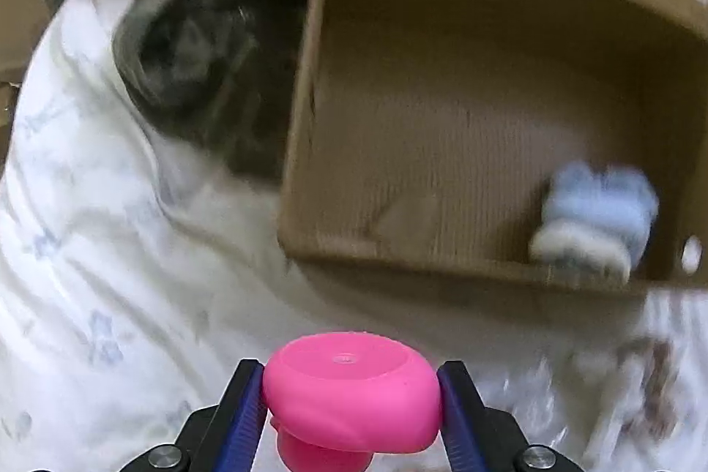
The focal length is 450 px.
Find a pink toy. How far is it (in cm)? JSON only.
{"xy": [345, 396], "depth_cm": 9.8}
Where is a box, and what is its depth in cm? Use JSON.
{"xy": [475, 53], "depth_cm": 30.3}
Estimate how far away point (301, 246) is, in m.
0.181
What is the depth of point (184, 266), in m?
0.246
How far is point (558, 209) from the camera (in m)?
0.254
